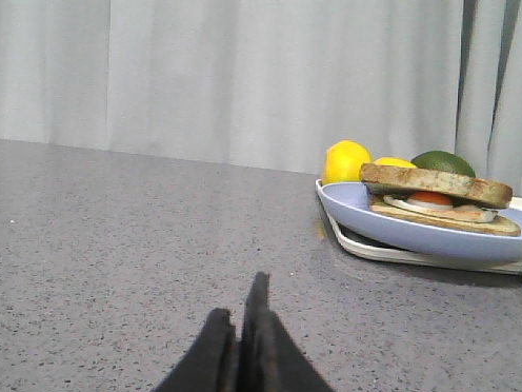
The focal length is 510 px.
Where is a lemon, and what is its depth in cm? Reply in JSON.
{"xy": [344, 160], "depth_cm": 63.7}
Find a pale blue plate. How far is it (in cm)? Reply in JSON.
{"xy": [416, 226], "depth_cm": 42.3}
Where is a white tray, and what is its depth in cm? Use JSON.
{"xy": [374, 250], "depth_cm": 45.4}
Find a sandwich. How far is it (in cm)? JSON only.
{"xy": [437, 196], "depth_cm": 50.0}
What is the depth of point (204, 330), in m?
0.11
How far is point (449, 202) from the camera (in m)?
0.50
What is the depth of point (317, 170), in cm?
79.4
